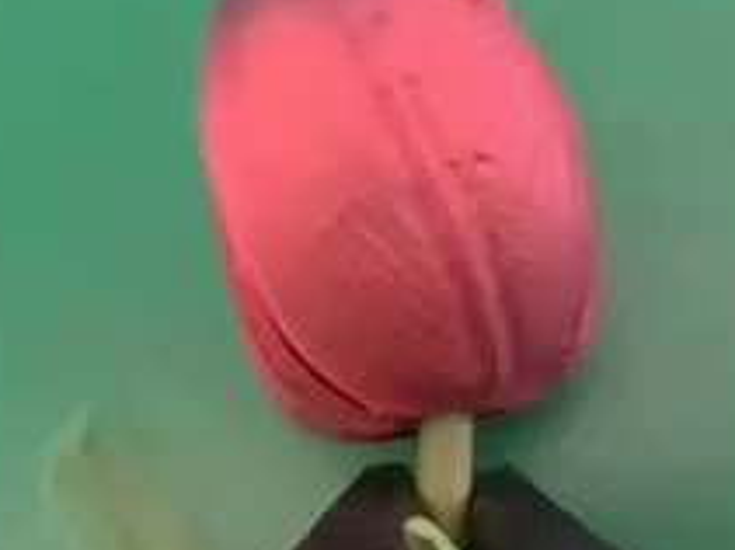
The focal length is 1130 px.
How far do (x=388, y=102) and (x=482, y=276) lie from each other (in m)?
0.017

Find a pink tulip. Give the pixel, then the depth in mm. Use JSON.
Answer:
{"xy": [395, 172], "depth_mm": 97}

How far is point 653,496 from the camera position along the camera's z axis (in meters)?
0.103

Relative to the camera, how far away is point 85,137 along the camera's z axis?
0.121 metres

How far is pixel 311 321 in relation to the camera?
0.321 ft

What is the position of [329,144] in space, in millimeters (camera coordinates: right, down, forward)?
(-4, -11, 98)

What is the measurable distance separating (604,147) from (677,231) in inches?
0.42

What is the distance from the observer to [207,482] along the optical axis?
0.108 m

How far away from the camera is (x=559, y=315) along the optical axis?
0.099 meters

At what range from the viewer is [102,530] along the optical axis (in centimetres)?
10.8

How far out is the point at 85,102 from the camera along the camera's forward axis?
12.1 cm

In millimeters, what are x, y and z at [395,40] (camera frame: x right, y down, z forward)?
(2, -21, 101)

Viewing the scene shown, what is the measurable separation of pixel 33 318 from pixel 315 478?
0.112 ft

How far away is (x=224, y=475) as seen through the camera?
0.108m
